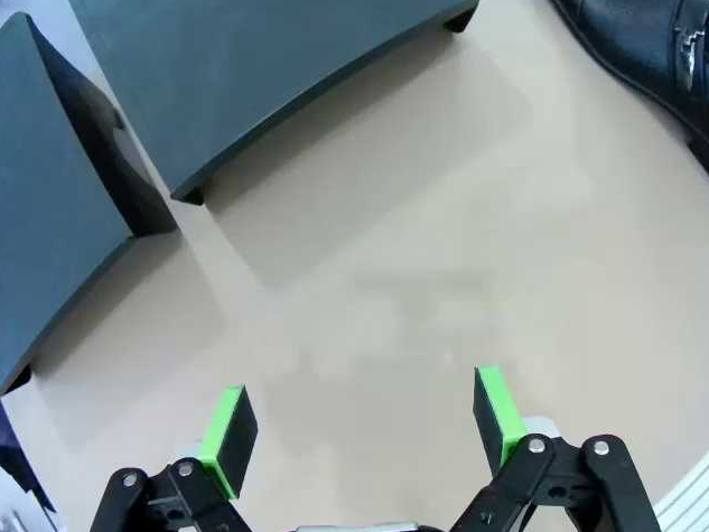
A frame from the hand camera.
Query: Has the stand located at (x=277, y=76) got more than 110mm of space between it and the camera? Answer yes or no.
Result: yes
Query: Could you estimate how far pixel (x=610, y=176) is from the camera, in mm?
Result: 232mm
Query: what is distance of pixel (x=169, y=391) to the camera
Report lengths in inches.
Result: 10.4in
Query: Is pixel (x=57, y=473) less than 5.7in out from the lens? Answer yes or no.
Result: no
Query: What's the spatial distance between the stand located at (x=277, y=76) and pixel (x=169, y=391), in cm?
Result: 22.2cm
